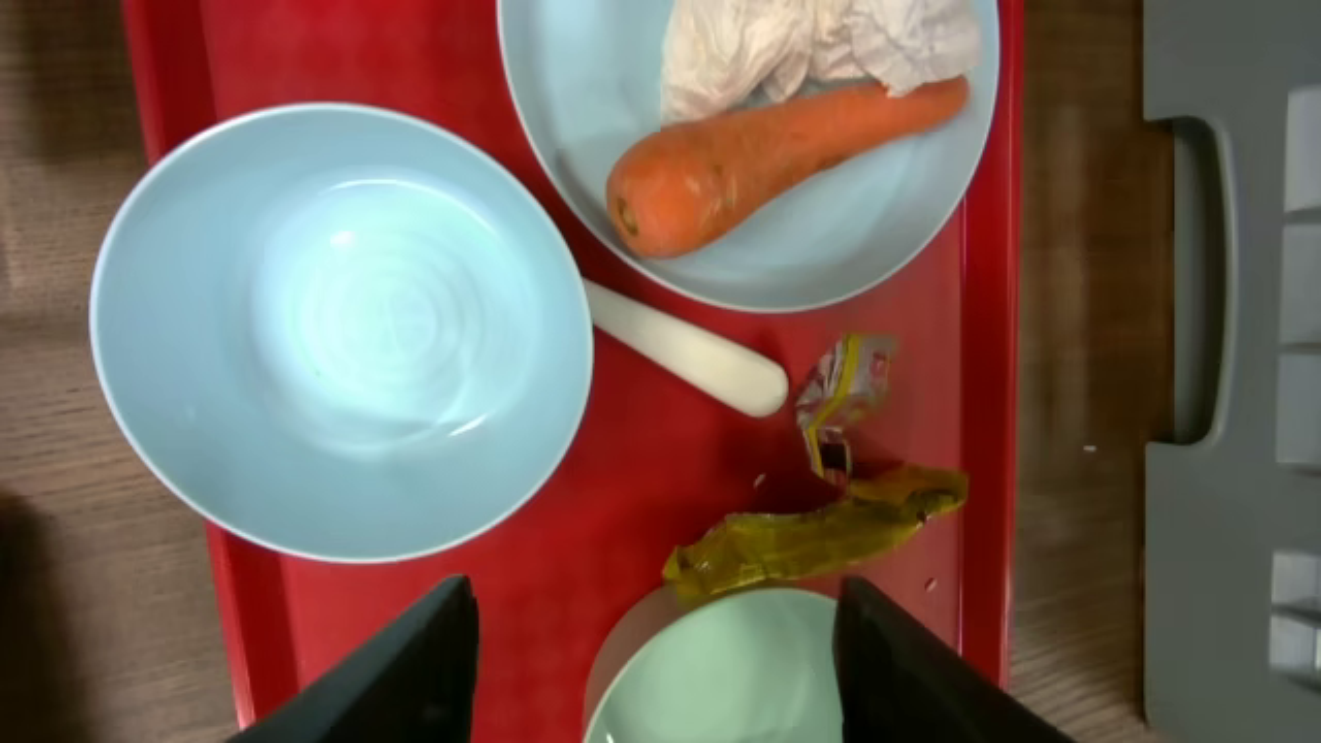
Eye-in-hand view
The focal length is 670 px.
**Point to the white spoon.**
692,351

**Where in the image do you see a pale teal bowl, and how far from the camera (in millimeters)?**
723,665, 271mm

